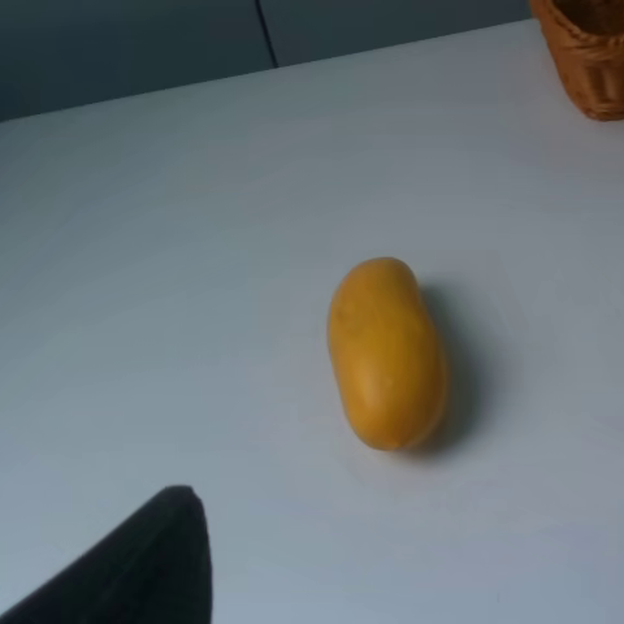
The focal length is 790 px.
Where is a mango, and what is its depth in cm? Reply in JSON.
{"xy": [385, 351], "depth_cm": 40.2}
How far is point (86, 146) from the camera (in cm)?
64.5
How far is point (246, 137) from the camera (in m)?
0.62
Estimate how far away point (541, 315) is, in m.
0.48
